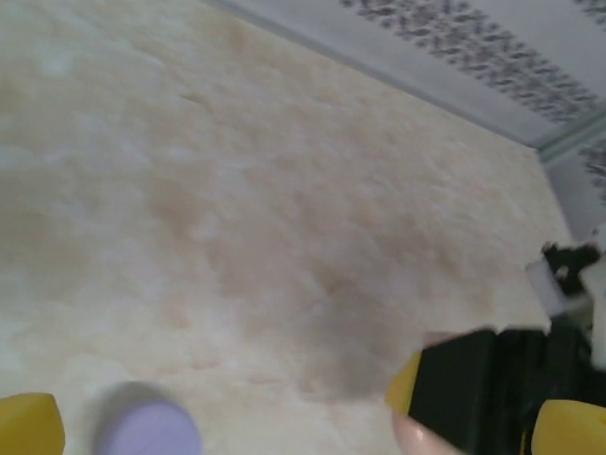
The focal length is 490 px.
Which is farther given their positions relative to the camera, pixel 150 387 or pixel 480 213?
pixel 480 213

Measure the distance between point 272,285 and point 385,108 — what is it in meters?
0.288

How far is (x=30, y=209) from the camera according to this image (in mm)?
253

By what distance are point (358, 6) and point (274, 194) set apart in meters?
0.255

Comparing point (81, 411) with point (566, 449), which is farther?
point (81, 411)

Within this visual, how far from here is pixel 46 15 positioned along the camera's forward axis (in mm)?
314

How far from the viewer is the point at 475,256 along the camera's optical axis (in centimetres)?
51.6

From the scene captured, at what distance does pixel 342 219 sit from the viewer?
408mm

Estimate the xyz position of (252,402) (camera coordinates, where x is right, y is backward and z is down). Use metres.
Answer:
(-0.030, -0.283, 0.104)

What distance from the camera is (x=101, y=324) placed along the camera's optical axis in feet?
0.819

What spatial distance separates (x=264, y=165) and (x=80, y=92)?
0.138m

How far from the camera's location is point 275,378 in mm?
300

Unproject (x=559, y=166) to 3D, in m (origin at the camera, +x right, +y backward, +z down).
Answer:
(0.426, -0.809, -0.101)

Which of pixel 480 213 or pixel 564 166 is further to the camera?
pixel 564 166

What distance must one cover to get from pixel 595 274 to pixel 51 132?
305mm

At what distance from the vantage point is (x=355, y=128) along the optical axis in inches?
18.92

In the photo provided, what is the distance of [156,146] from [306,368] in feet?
0.583

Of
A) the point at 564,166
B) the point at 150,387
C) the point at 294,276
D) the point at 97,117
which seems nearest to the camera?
the point at 150,387

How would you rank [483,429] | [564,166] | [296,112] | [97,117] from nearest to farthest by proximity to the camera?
[483,429], [97,117], [296,112], [564,166]

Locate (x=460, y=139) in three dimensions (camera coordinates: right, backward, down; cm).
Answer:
(19.9, -62.0, -11.1)

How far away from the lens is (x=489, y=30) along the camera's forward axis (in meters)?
0.570

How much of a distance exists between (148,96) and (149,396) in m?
0.202

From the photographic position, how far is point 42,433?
8.6 cm
